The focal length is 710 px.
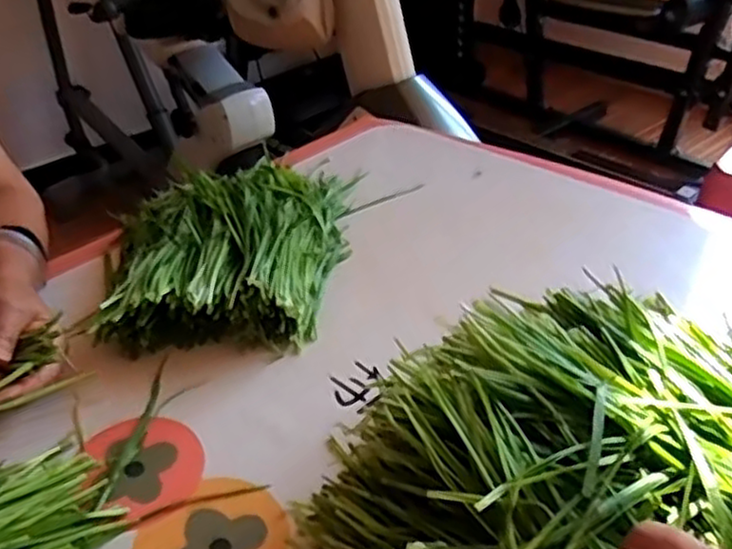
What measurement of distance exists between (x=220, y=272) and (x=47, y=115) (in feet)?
7.026

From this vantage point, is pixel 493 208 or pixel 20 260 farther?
pixel 493 208

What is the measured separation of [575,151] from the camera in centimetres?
262.5

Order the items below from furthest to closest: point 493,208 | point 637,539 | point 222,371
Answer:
1. point 493,208
2. point 222,371
3. point 637,539

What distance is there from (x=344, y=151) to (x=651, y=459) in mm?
610

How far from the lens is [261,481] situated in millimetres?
488

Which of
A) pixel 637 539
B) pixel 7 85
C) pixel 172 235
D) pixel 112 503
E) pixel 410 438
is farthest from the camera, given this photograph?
pixel 7 85

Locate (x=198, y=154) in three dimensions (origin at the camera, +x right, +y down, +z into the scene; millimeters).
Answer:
(-471, -337, 2001)

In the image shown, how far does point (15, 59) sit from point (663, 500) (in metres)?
2.483

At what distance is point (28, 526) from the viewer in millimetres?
431

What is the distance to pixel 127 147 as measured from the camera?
2187mm

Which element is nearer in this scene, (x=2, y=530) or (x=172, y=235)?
(x=2, y=530)

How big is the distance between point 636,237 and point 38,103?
2.233 metres

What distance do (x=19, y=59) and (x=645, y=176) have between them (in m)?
2.163

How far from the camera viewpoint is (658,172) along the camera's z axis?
2580 mm

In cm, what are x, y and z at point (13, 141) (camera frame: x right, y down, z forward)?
(-120.8, -45.8, 244.6)

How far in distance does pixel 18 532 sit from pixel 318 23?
1085mm

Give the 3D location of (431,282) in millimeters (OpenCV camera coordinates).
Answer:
(63, 8, 685)

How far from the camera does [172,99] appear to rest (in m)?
2.506

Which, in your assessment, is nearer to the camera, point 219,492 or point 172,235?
point 219,492

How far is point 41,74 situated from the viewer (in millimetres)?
2373

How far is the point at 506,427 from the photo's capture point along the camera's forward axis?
15.31 inches

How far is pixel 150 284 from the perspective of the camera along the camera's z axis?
589 millimetres
